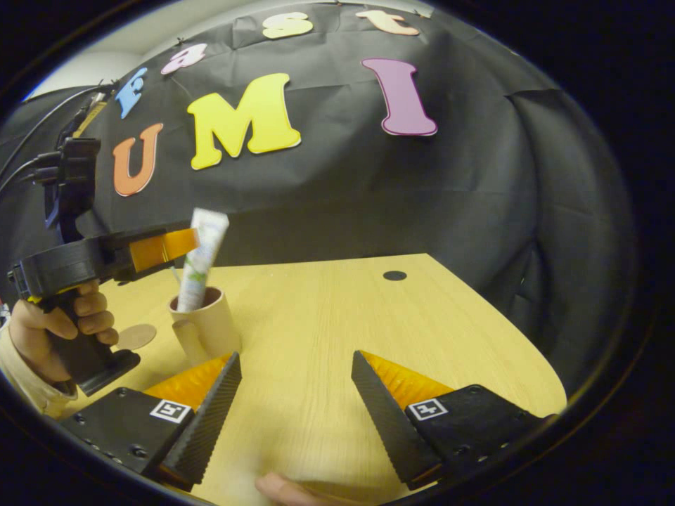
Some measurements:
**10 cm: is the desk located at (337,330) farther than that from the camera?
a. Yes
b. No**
a

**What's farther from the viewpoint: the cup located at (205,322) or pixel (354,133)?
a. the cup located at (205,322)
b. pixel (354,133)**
b

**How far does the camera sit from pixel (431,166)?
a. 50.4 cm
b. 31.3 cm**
a

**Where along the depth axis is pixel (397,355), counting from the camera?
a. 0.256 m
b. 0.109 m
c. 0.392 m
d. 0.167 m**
a

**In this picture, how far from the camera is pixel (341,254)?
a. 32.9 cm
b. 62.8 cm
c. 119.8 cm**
b

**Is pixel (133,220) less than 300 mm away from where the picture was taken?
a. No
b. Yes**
a

